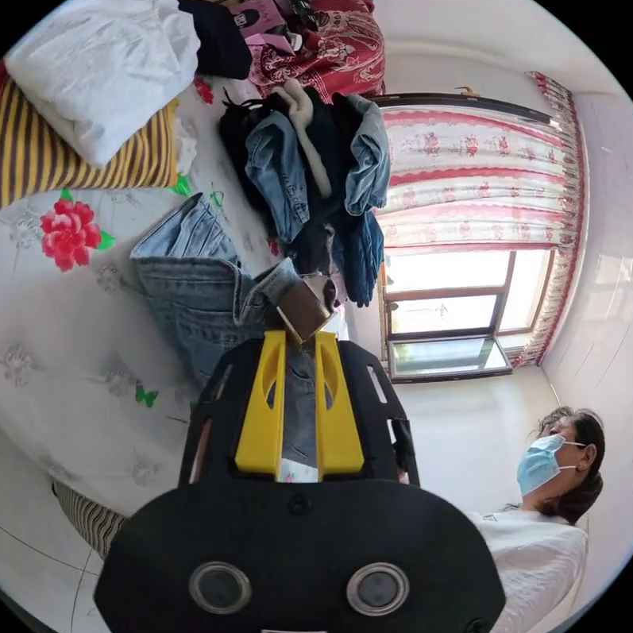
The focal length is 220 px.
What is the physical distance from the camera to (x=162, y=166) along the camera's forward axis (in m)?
0.25

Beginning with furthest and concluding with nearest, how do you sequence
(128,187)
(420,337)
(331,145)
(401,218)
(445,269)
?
(420,337), (445,269), (401,218), (331,145), (128,187)

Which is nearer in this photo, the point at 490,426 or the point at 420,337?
the point at 490,426

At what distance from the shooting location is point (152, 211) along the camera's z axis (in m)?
0.29

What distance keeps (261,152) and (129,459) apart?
667mm

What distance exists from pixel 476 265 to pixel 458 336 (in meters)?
1.19

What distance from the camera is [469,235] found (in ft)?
5.95

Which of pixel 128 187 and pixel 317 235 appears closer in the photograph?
pixel 128 187

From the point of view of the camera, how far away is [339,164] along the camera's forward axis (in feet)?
1.86

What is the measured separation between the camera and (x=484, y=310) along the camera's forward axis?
8.845 feet

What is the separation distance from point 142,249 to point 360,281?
783mm

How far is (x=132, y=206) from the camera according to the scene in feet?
0.82

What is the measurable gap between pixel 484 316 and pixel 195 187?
11.933 ft

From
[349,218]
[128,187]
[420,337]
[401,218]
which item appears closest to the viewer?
[128,187]

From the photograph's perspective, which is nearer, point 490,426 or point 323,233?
point 323,233

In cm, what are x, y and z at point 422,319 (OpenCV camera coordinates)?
(153.5, 3.1, 304.4)

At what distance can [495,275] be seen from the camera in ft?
7.50

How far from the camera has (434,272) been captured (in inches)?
97.97

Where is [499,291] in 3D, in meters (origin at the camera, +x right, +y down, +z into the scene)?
(2.432, -0.360, 2.394)

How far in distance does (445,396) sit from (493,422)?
77.9cm

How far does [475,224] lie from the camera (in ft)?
5.61

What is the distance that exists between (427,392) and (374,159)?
122.04 inches

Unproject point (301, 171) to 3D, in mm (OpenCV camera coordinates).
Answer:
(-38, -415, 561)
